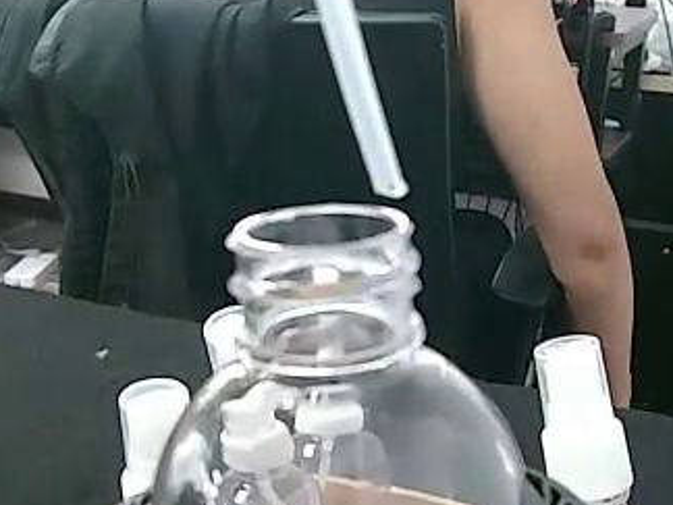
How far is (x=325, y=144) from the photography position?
0.739 m

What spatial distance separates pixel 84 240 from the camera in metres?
0.772

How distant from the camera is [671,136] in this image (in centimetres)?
170.8

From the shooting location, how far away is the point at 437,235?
0.809m

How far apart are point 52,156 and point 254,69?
17.7 cm

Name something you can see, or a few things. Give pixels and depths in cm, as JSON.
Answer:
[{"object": "jacket-draped chair", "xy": [418, 127], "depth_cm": 76.2}]

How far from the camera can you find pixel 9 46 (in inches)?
29.33

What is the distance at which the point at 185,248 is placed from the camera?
751 mm

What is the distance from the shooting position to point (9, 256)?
2352mm

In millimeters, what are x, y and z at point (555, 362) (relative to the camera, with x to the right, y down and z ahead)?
(56, 28, 237)

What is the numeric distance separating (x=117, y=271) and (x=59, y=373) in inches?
10.32

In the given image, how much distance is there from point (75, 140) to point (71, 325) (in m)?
0.220

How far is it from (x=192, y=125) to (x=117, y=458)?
0.331 m

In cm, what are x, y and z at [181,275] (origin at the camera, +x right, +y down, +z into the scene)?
(-12.3, 1.9, 75.8)

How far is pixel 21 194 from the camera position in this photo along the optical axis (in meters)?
2.356
